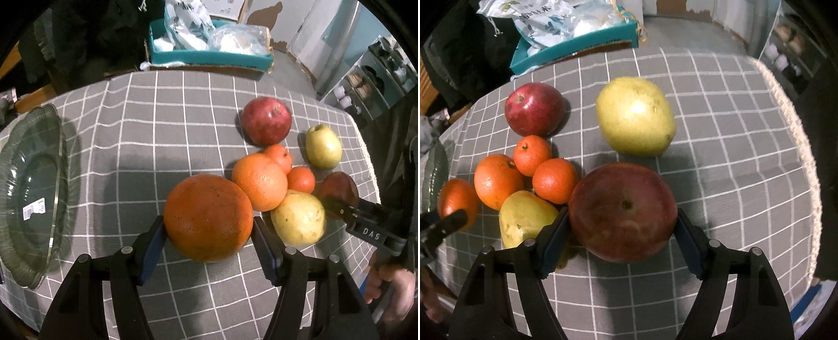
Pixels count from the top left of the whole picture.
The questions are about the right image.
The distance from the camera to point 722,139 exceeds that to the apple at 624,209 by 7.3 cm.
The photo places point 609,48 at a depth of 33.4 cm.
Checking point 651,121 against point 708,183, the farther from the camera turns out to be point 708,183.
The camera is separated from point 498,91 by 20.9 cm.
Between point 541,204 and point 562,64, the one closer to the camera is point 541,204.
